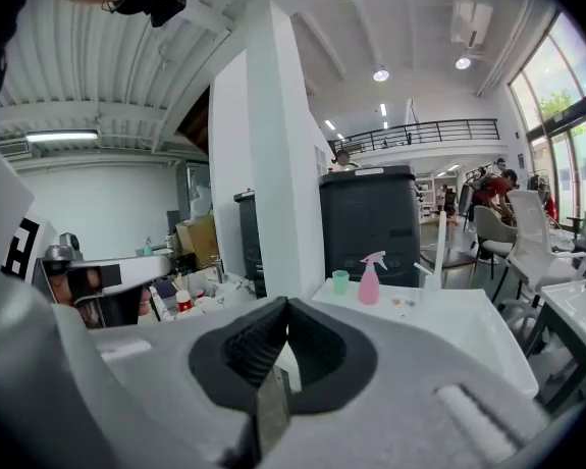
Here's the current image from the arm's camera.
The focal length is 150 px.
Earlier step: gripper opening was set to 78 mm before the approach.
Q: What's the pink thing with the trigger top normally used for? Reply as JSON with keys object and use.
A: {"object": "pink spray bottle", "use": "spraying liquid such as water or cleaner"}
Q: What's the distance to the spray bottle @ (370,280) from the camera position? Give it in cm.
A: About 56.3 centimetres.
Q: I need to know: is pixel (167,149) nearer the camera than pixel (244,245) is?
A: No
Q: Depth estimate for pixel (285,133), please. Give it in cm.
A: About 51.5 centimetres.
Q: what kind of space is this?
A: It's a tall, white-walled indoor workspace with an upper level behind a railing.
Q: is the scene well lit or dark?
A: It's well lit, with ceiling lights on and daylight coming through the big windows on the right.
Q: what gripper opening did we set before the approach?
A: The gripper opening was set to 78 mm.
